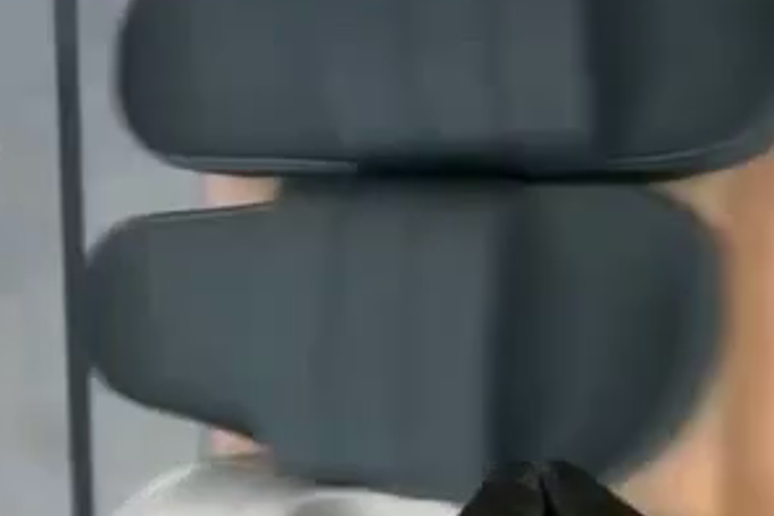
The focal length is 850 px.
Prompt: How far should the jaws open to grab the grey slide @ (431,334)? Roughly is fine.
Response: Approximately 0.09 metres.

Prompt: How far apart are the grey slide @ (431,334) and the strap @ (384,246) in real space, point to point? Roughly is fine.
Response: Approximately 0.03 metres.

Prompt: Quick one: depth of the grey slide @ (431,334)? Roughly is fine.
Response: Approximately 0.22 metres.

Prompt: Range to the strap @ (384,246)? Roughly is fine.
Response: Approximately 0.23 metres.

